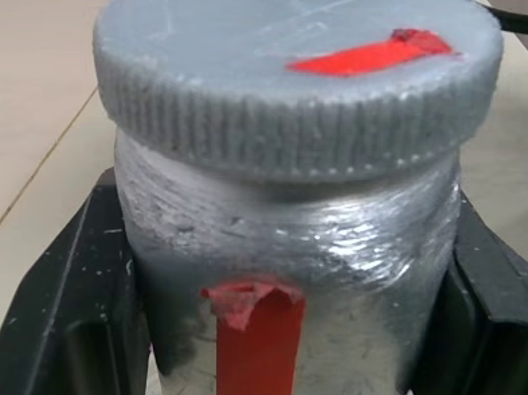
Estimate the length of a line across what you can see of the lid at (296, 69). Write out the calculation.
True size ≈ 4.3 cm
Endpoints: (97, 69), (496, 69)
Size in the image = 496 − 97 = 399 px
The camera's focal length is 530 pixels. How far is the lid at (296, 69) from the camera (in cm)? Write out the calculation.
Depth = focal length × true size ÷ size in the image = 530 × 4.3 ÷ 399 = 5.7 cm
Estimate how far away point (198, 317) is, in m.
0.06
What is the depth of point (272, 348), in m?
0.06
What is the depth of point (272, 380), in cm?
6.5
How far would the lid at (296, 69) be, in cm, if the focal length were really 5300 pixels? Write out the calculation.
Depth = focal length × true size ÷ size in the image = 5300 × 4.3 ÷ 399 = 57.1 cm
